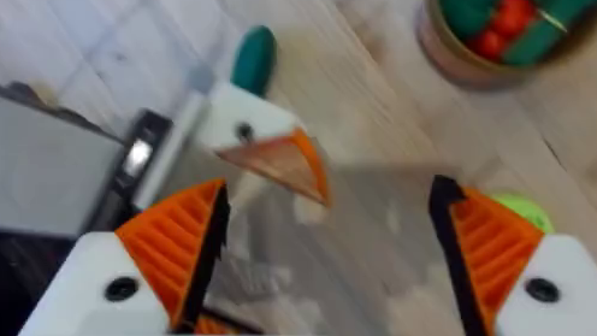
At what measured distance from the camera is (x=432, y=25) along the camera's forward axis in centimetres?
34.8

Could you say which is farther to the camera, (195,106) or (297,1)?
(297,1)

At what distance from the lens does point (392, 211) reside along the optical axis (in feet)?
1.40

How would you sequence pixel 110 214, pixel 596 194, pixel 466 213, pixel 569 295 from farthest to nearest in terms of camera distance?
pixel 596 194
pixel 110 214
pixel 466 213
pixel 569 295

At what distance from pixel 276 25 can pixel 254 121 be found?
0.678 ft

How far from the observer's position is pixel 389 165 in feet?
1.40

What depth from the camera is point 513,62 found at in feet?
1.14

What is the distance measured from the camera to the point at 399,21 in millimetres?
425

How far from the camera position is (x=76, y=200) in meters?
0.22

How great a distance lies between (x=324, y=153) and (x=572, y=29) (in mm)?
234

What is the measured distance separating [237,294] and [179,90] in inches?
8.20

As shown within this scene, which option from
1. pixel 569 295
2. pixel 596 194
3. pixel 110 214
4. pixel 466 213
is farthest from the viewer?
pixel 596 194

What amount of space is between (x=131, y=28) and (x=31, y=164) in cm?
27.9

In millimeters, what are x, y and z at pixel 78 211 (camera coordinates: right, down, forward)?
(-110, 22, 227)

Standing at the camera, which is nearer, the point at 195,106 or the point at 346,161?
the point at 195,106

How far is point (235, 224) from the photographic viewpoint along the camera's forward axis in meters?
0.44

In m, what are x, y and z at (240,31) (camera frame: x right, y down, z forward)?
(-0.057, -0.133, 0.435)

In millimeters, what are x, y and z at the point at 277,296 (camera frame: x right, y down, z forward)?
(-21, 127, 436)

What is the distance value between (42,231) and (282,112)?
0.14 m

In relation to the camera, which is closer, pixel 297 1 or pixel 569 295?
pixel 569 295

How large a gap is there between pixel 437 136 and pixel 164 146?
27.7 cm

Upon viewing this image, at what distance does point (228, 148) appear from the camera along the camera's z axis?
25.7 cm

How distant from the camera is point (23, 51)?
0.45m
